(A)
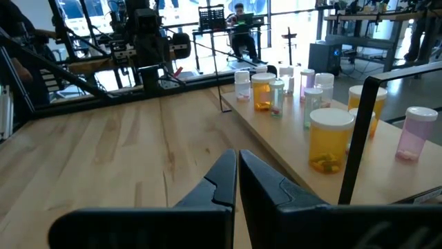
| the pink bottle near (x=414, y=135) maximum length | 66mm |
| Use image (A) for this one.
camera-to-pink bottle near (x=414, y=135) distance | 261mm |
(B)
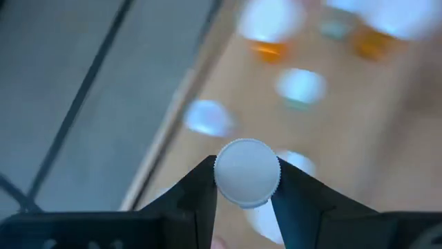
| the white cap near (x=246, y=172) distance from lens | 87mm |
